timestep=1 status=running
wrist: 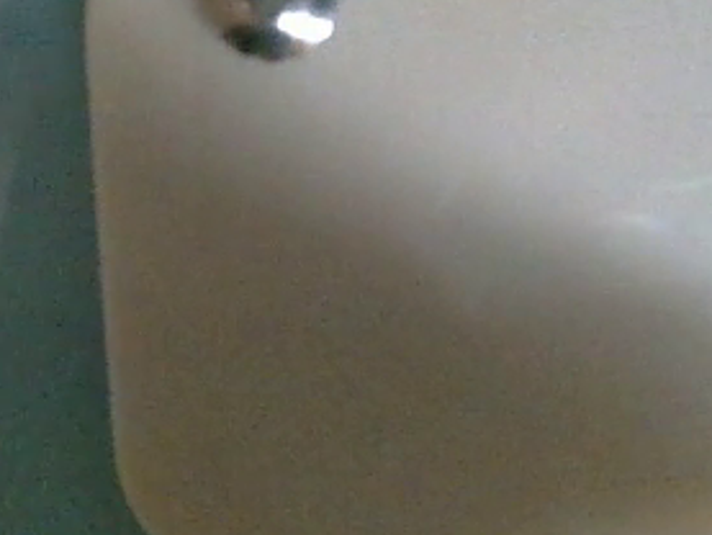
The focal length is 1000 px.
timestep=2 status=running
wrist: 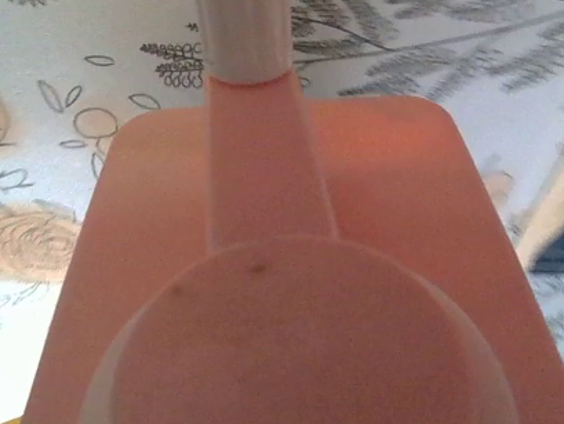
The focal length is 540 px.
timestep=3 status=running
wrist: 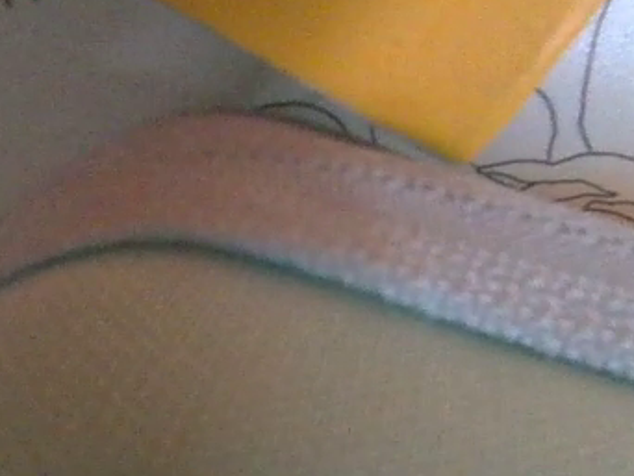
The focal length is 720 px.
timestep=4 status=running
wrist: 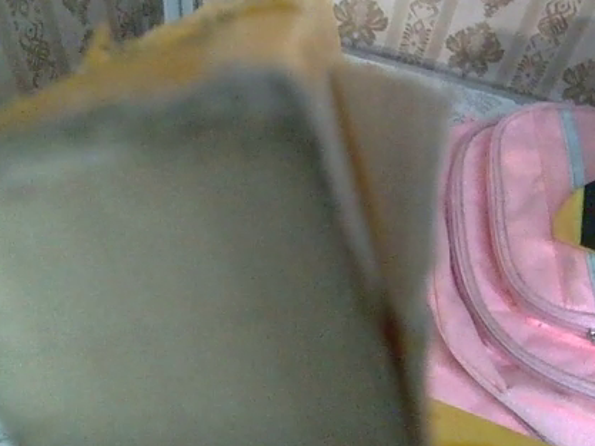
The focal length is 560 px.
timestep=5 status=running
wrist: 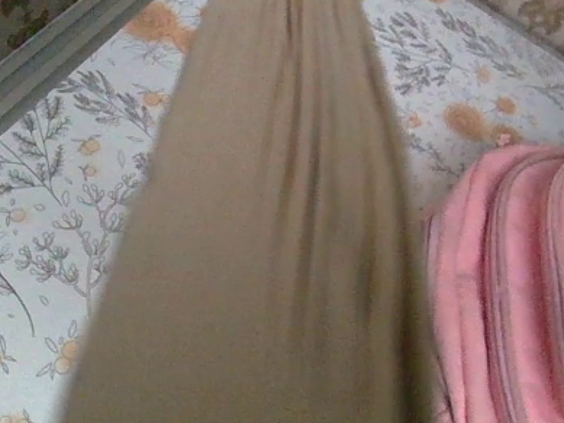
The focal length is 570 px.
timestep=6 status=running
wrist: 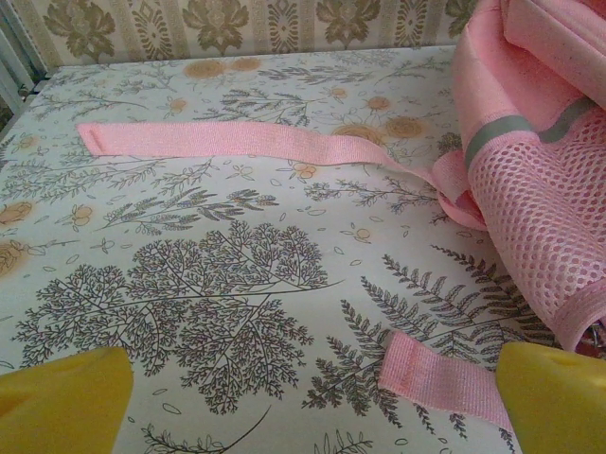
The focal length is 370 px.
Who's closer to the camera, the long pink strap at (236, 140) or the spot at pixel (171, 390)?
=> The spot at pixel (171, 390).
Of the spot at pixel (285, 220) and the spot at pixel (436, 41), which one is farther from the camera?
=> The spot at pixel (436, 41).
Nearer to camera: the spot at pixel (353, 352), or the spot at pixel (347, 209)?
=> The spot at pixel (353, 352).
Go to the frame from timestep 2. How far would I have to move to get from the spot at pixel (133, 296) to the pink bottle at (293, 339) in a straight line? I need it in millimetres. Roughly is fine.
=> 28 mm.
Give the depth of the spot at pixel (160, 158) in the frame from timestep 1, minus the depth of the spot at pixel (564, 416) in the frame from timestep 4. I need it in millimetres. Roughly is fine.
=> -267 mm.
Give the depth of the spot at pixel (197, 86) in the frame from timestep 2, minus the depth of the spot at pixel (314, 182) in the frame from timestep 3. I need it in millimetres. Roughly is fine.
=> 59 mm.
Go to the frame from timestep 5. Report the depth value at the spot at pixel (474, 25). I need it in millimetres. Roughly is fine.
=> 569 mm.
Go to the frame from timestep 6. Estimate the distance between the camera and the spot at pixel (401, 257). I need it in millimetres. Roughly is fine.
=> 204 mm.
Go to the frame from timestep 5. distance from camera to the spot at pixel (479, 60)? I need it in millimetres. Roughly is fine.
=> 546 mm.
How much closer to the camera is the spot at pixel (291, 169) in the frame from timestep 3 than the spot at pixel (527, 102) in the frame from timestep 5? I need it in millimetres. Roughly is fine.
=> 484 mm.
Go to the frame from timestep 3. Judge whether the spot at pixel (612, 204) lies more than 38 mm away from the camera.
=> Yep.
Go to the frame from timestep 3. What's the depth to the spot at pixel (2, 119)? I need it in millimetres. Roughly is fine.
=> 61 mm.
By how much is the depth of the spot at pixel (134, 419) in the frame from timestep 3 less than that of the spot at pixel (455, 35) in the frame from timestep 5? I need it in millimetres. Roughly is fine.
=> 510 mm.
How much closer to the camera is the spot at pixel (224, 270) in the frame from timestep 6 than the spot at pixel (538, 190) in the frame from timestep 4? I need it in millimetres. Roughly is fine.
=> 179 mm.
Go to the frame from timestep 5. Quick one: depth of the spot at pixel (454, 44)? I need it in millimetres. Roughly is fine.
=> 547 mm.
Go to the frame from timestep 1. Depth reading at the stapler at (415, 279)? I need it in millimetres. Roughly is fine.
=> 55 mm.
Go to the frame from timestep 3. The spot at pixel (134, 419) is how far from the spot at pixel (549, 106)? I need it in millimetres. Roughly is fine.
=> 43 mm.
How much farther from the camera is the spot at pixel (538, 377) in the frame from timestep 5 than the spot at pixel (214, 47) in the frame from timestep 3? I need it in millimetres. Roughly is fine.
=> 244 mm.
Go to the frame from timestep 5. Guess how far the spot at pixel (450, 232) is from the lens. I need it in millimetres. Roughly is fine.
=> 341 mm.
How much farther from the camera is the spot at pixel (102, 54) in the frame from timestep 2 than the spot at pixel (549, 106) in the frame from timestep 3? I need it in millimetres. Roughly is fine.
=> 42 mm.
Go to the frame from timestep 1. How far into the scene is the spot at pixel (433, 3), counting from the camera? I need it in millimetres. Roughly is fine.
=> 54 mm.
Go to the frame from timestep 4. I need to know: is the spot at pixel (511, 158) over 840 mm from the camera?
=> Nope.
